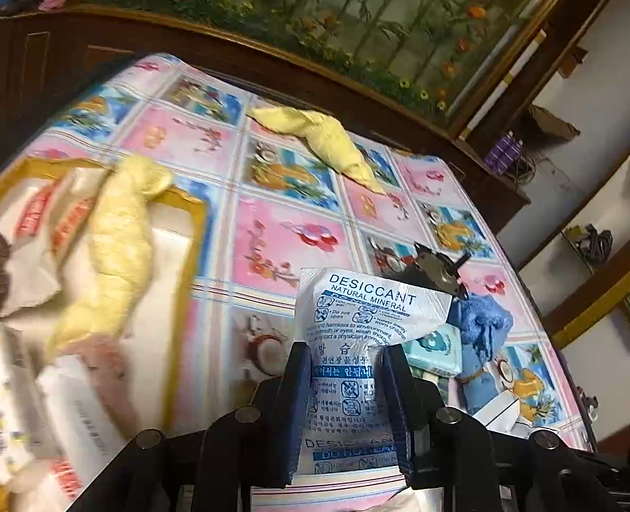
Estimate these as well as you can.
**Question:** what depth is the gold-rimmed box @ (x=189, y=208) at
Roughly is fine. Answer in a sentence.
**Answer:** The gold-rimmed box @ (x=189, y=208) sits about 243 mm away.

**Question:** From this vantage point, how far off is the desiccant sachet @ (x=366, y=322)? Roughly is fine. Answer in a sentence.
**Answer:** That's 120 mm.

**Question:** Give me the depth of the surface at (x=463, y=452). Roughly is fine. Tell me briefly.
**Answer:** 56 mm or so.

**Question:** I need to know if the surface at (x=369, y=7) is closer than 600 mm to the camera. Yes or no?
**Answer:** No.

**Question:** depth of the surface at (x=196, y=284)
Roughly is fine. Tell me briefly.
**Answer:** Around 242 mm.

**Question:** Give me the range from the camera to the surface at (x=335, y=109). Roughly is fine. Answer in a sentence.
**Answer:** It's 1251 mm away.

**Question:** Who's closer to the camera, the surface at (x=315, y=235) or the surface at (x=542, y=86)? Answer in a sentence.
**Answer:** The surface at (x=315, y=235) sits closer.

